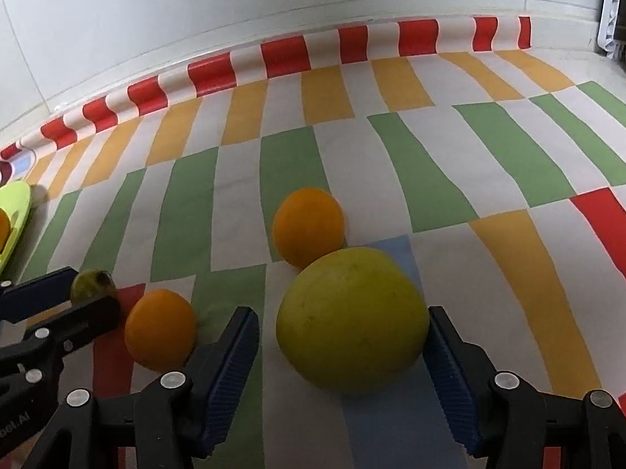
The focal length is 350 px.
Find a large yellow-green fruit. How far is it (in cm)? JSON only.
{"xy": [351, 326], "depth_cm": 9.3}
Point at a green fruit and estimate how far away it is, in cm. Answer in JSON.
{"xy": [93, 283], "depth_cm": 13.9}
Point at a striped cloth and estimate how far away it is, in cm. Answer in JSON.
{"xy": [572, 245], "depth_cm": 14.8}
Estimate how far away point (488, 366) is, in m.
0.080
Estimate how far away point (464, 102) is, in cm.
25.1
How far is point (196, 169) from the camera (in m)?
0.228
